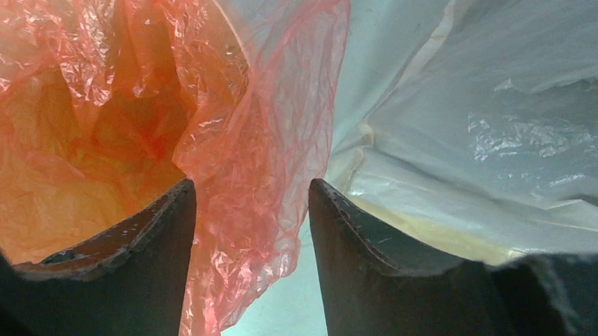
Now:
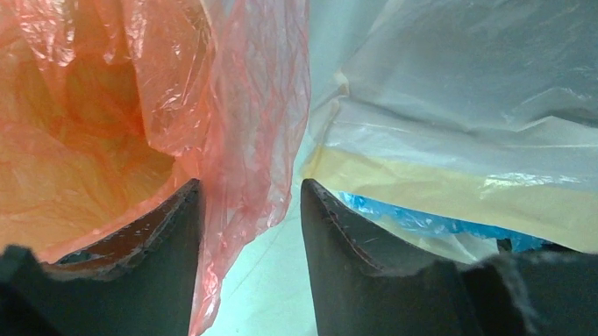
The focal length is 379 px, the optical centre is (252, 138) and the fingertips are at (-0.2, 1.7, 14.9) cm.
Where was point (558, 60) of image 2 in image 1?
[593, 151]
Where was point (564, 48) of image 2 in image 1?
out of view
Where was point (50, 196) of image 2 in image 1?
[69, 228]
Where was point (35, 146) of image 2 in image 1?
[56, 174]
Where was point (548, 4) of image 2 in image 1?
[585, 98]
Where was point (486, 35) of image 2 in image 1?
[520, 116]
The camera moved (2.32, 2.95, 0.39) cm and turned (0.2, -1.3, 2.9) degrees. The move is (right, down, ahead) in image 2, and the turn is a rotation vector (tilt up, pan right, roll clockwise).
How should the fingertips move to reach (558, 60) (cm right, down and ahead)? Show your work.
Same point in image 1: (593, 151)
Lens distortion: small
Without the rotation = (593, 151) rotated by (-0.2, 1.3, -2.9) degrees = (609, 135)
Parallax in y = 135 - 60 = 75 px
Pixels from centre = 135 - 138 = -3 px
Depth = (focal length * move down - pixels from centre * move ahead) / parallax = (379 * 2.95 - (-3) * 0.39) / 75 = (1118.05 - (-1.17)) / 75 = 1119.22 / 75 = 14.9 cm
Right of the camera ~ 12.2 cm
Down from the camera ~ -3.1 cm
Offset = (right, down, depth) - fingertips = (12.2, -3.1, 14.9) - (-0.2, 1.7, 14.9) = (12.4, -4.8, 0.0) cm
Between the fingers? no
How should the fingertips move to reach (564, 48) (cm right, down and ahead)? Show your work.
Same point in image 1: out of view, so can't triangulate
Depth ~ 14.6 cm
Right of the camera ~ 12.2 cm
Down from the camera ~ -3.5 cm
Offset = (right, down, depth) - fingertips = (12.2, -3.5, 14.6) - (-0.2, 1.7, 14.9) = (12.4, -5.2, -0.3) cm
Between the fingers? no
